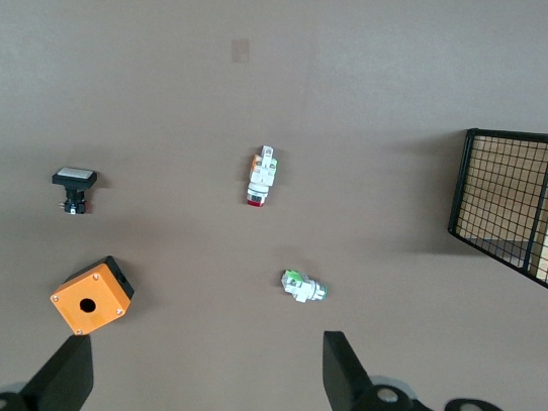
Operator: The orange box located at x=95, y=296: nearer than 0.8 m to the end effector's fingertips?
1) Yes
2) No
Robot: 1)
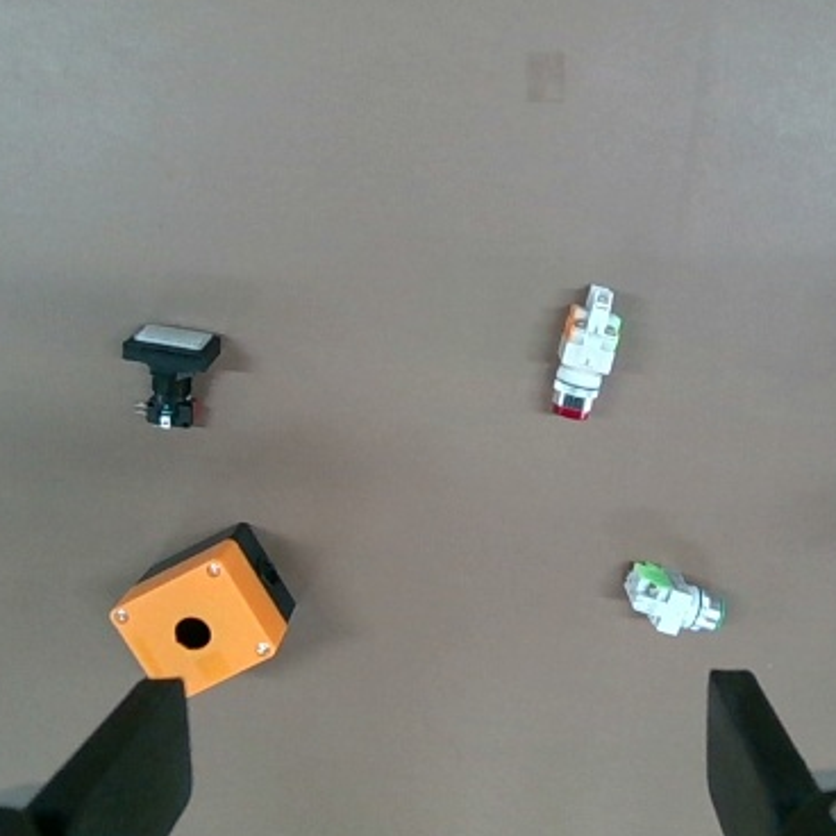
Operator: The orange box located at x=201, y=619: nearer than 0.6 m to the end effector's fingertips?
1) Yes
2) No
Robot: 1)
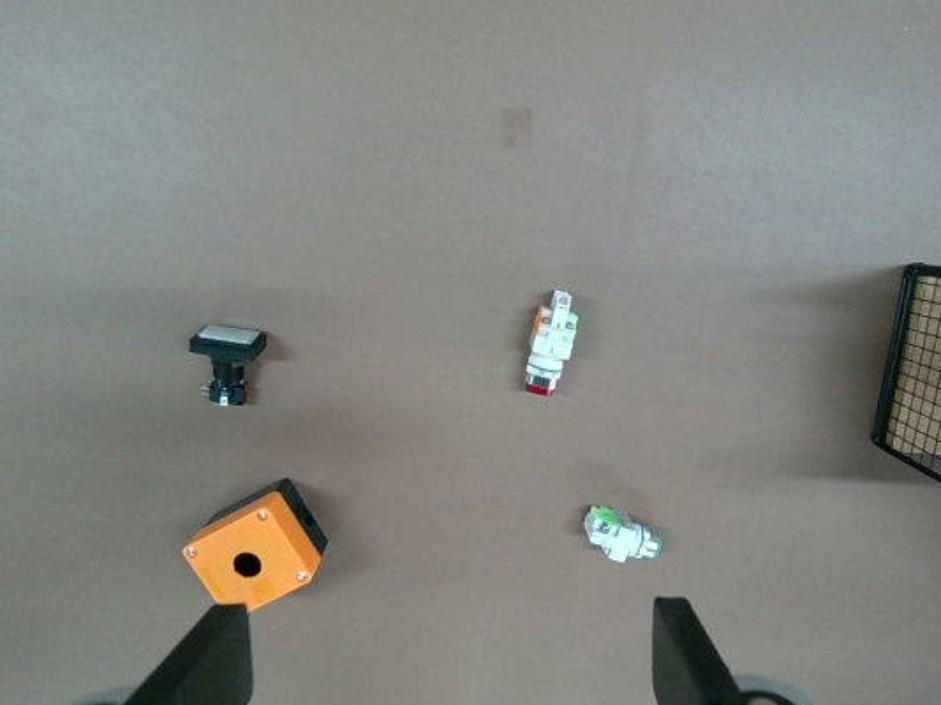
Operator: The orange box located at x=259, y=549: nearer than 0.67 m to the end effector's fingertips?
1) Yes
2) No
Robot: 1)
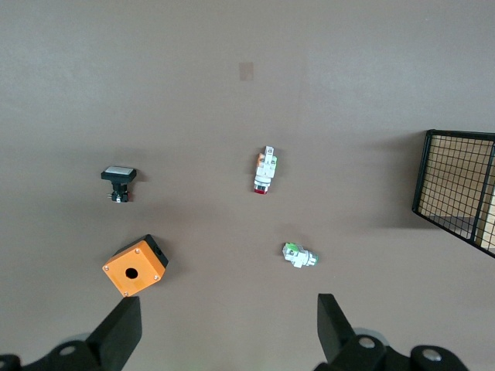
Operator: The orange box located at x=136, y=267: nearer than 0.3 m to the end effector's fingertips?
1) Yes
2) No
Robot: 2)
